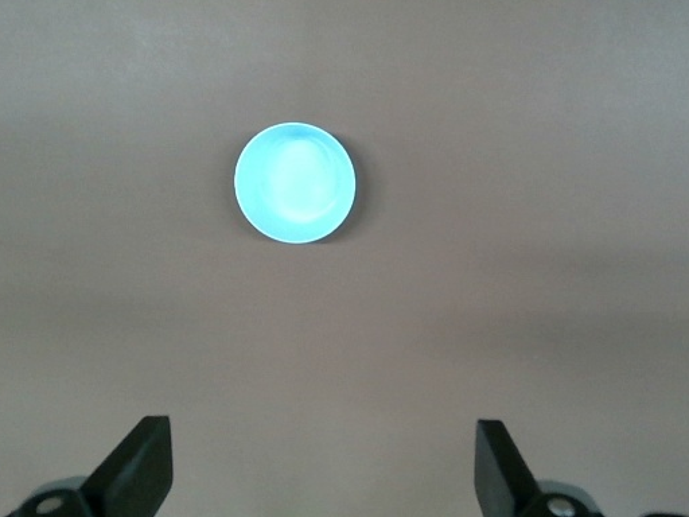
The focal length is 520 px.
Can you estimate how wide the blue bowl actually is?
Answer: about 4.8 inches
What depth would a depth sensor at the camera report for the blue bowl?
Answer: about 21.8 inches
